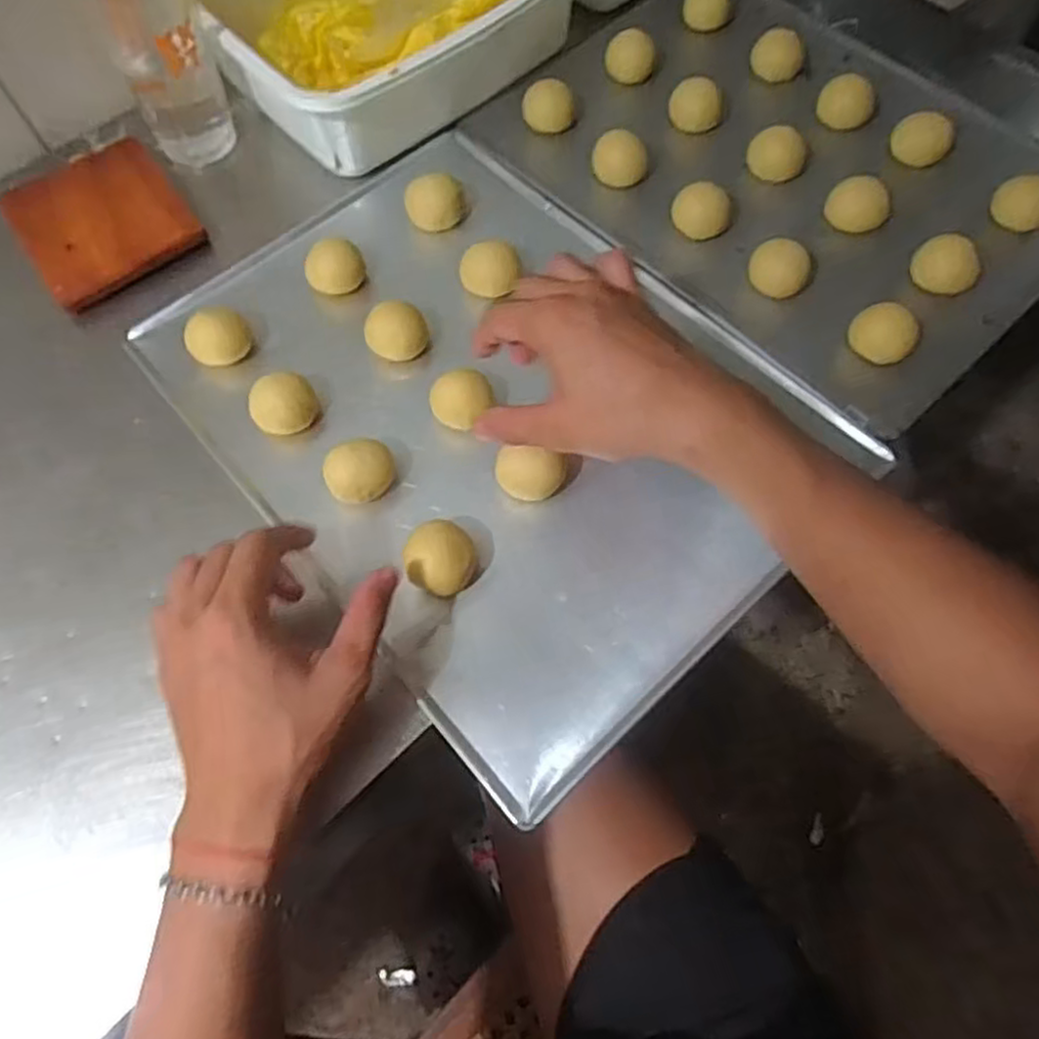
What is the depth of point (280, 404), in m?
0.478
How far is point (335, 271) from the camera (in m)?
0.532
